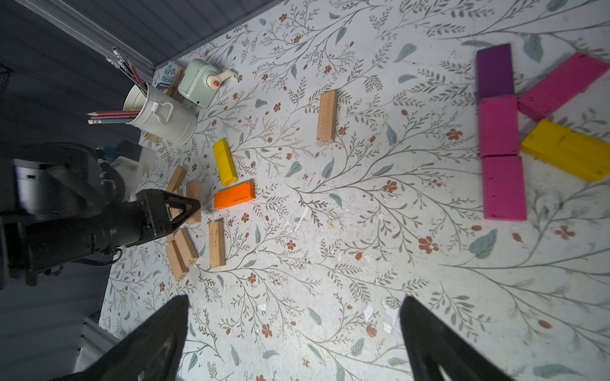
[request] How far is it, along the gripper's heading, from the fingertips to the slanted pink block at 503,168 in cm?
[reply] 14.2
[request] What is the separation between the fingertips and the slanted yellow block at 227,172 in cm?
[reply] 35.2
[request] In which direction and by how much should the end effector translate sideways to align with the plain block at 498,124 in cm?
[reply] right 21.4
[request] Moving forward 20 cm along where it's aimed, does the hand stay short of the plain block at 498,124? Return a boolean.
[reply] False
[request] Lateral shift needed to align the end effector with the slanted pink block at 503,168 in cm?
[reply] right 21.0
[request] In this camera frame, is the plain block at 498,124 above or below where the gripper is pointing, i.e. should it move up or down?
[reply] up
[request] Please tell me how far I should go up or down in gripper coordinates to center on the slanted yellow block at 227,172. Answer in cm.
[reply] down 7.3
